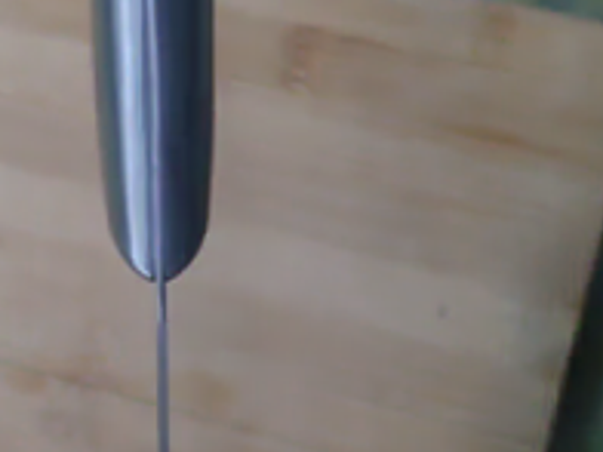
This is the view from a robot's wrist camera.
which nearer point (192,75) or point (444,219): point (192,75)
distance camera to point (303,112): 41 centimeters
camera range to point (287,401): 41 centimeters
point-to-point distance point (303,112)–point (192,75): 25 centimeters
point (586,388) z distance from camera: 41 centimeters
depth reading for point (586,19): 41 centimeters
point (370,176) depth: 40 centimeters
